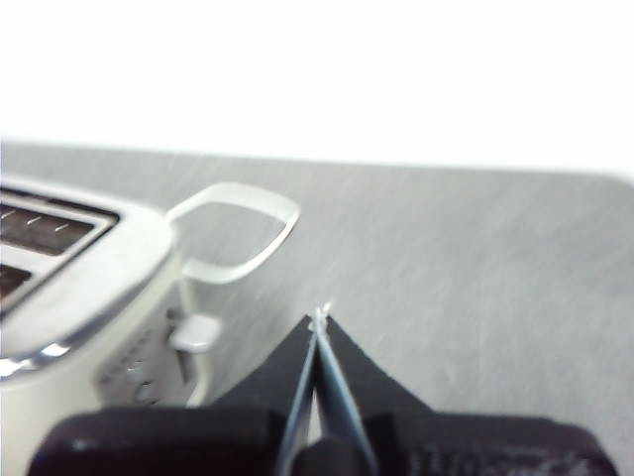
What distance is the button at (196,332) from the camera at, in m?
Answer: approx. 0.298 m
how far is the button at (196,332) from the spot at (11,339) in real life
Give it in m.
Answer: approx. 0.103 m
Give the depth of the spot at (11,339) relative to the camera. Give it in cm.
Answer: approx. 22.6 cm
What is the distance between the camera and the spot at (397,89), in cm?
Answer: approx. 67.6 cm
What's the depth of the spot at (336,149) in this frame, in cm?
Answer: approx. 75.3 cm
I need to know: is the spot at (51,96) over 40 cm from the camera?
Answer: yep
